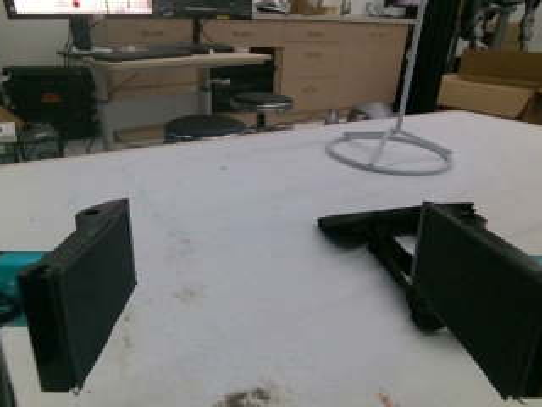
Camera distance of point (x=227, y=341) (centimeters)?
17.1 centimetres
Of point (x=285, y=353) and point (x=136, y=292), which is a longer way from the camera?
Point (x=136, y=292)
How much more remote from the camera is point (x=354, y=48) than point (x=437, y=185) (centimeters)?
287.1 centimetres
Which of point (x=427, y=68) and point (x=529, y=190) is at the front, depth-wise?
Point (x=529, y=190)
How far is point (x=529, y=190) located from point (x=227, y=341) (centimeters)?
33.4 centimetres
